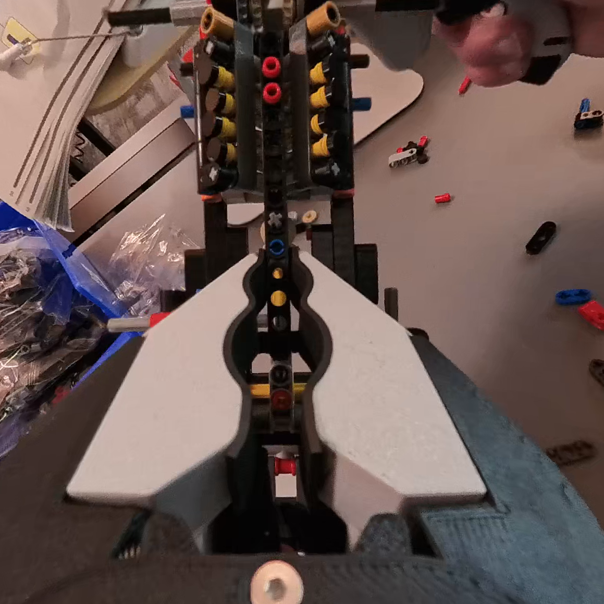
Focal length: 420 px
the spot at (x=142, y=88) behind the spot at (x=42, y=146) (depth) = 274.9 centimeters
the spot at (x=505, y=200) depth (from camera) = 28.9 centimeters
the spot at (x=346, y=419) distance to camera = 7.6 centimeters
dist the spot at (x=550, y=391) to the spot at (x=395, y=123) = 26.4 centimeters
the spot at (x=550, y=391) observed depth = 22.1 centimeters
